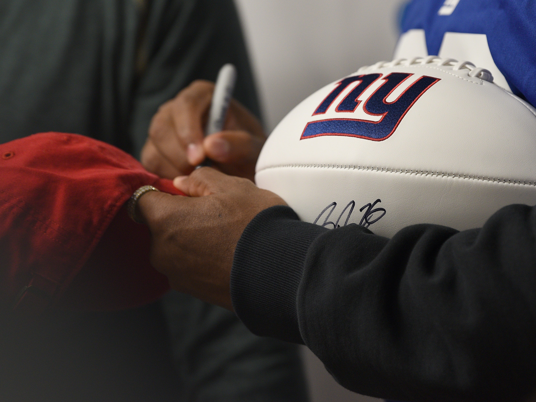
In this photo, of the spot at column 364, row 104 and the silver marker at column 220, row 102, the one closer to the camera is the spot at column 364, row 104.
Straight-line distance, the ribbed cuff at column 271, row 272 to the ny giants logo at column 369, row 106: 4.8 inches.
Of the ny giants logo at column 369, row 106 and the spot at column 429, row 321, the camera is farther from the ny giants logo at column 369, row 106.
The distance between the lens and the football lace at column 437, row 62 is 15.5 inches.
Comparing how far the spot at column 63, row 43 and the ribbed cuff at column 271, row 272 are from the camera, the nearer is the ribbed cuff at column 271, row 272.
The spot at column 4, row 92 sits 24.9 inches from the camera.
